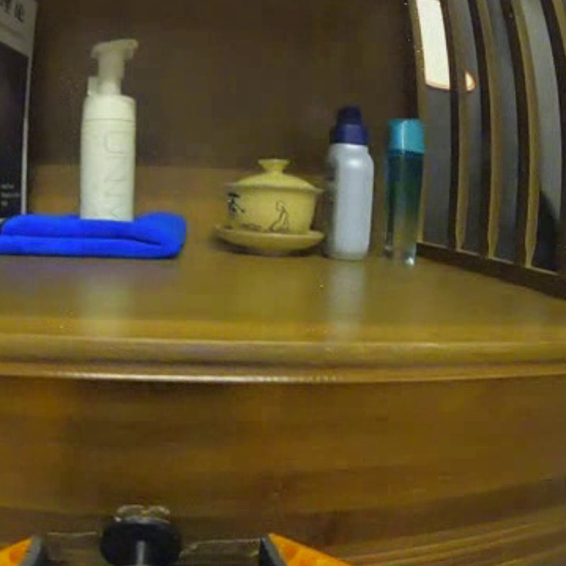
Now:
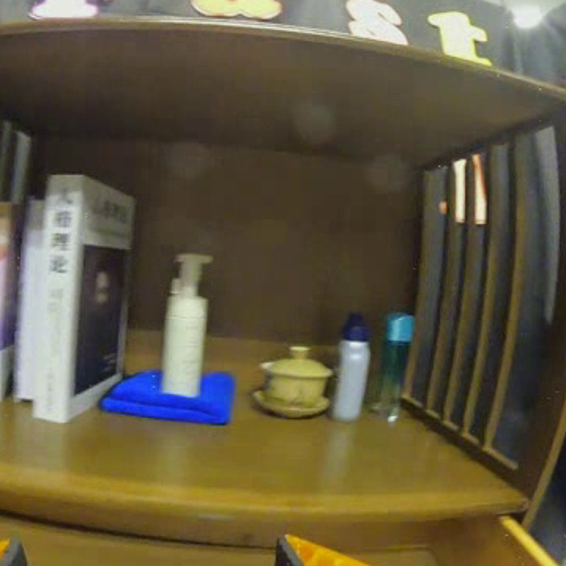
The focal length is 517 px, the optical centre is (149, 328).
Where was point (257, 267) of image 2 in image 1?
[203, 88]
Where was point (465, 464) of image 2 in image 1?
[550, 302]
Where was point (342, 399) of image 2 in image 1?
[343, 224]
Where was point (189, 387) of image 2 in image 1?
[117, 212]
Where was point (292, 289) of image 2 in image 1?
[251, 112]
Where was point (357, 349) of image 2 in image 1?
[355, 153]
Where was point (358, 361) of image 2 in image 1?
[360, 170]
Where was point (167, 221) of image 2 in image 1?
[82, 33]
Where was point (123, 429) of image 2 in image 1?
[18, 274]
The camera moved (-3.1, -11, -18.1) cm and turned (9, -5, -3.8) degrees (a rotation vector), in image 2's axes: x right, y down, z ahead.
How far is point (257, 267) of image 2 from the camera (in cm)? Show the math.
Match in image 1: (203, 88)
Lens distortion: too large to triangulate
Depth ≈ 67.3 cm
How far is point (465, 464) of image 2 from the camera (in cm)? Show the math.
Match in image 1: (550, 302)
Lens distortion: too large to triangulate
Depth ≈ 40.8 cm
